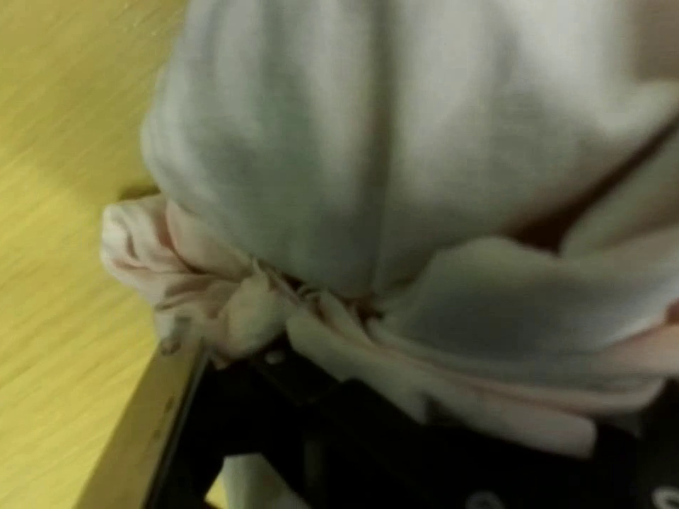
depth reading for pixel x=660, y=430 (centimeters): 8.4
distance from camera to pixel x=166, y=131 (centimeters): 13.1
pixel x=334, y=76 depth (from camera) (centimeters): 11.8
